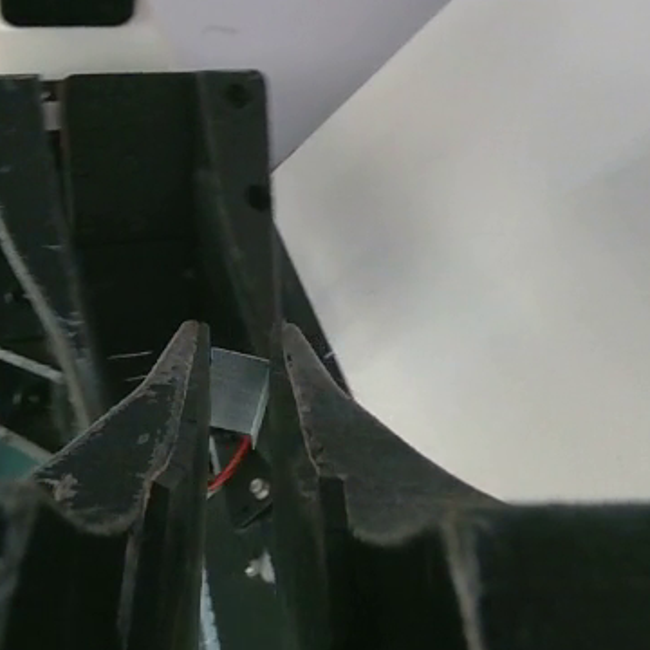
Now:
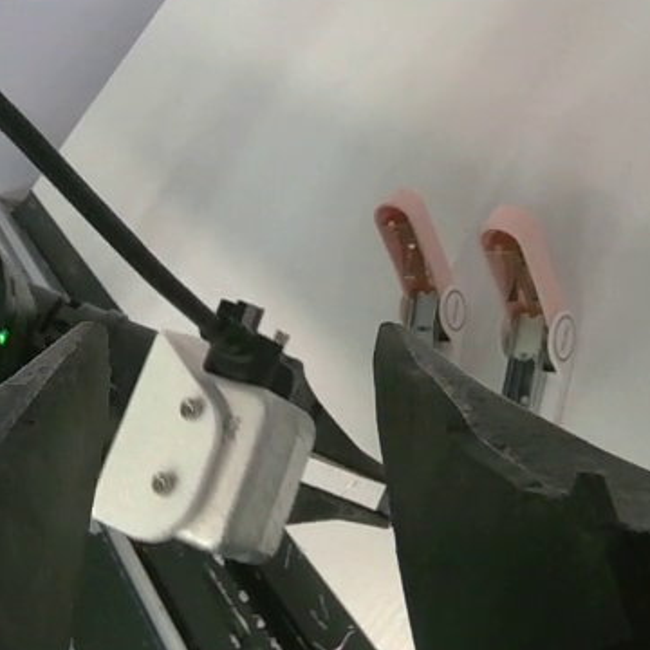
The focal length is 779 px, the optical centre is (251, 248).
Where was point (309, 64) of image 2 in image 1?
[594, 137]
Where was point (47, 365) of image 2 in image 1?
on the gripper
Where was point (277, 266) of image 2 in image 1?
[514, 365]
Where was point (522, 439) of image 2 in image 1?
on the gripper
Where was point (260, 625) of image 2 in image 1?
out of view
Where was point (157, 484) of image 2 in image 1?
out of view
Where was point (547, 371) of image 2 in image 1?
out of view
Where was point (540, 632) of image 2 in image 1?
on the gripper
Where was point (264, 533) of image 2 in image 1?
out of view
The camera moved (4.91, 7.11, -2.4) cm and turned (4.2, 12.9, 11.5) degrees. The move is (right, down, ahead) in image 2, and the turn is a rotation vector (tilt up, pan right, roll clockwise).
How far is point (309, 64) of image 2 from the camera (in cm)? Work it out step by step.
In image 1: (594, 137)
Lens distortion: small
Corrected for the turn = (594, 137) rotated by (-4.2, -12.9, -11.5) degrees = (379, 156)
Disparity in y = 156 - 64 = 92 px
Pixels from centre = 156 - 248 = -92 px
Depth = (focal length × move down - pixels from centre × move ahead) / disparity = (779 × 7.11 - (-92) × (-2.4)) / 92 = (5538.69 - 220.8) / 92 = 5317.89 / 92 = 57.8 cm
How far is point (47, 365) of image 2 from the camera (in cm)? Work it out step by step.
In image 1: it moves with the camera, so can't triangulate
Depth by eye ≈ 11.6 cm
